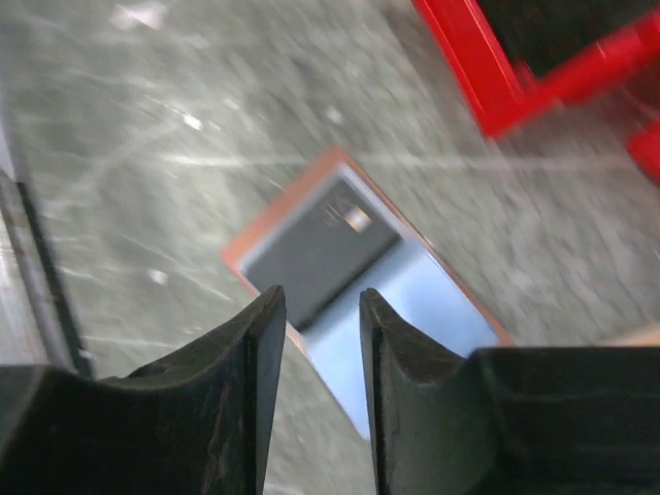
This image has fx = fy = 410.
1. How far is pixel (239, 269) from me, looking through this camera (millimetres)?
257 millimetres
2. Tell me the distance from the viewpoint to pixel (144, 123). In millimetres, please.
274 millimetres
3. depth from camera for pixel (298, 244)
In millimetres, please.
247 millimetres
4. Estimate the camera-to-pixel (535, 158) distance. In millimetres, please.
235 millimetres
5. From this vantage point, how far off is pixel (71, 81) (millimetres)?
283 millimetres
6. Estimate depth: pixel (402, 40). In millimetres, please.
245 millimetres
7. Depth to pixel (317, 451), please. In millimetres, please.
264 millimetres
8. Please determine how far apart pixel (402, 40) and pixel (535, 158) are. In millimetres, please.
106 millimetres
